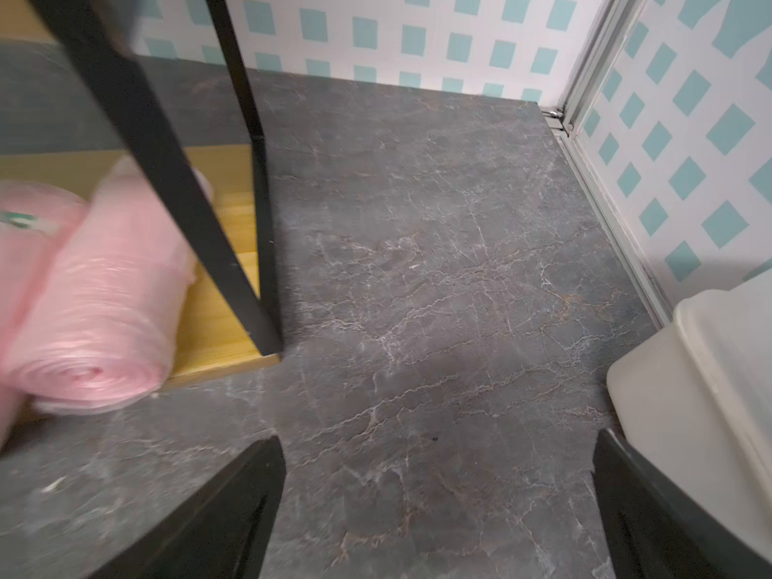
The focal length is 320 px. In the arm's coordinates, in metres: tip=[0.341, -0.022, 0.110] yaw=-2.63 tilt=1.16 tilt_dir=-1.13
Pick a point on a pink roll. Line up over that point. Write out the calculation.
Pink roll: pixel (91, 352)
Going straight down, the gripper lands at: (406, 509)
Error right in the picture ≈ -0.141 m
Error up in the picture ≈ 0.043 m
Picture right, in the arm's axes = (cos(yaw), sin(yaw)) = (cos(-2.63), sin(-2.63)) = (-0.872, -0.490)
Picture up, in the arm's axes = (-sin(yaw), cos(yaw)) = (0.490, -0.872)
Move = error right × picture right + error up × picture up = -0.141 × (-0.872, -0.490) + 0.043 × (0.490, -0.872) = (0.144, 0.032) m
Goal = tip + move = (0.341, -0.022) + (0.144, 0.032) = (0.485, 0.010) m
Length of the move = √(0.144² + 0.032²) = 0.148 m
Already lined up (within 0.02 m)? 0.148 ≥ 0.02, so no
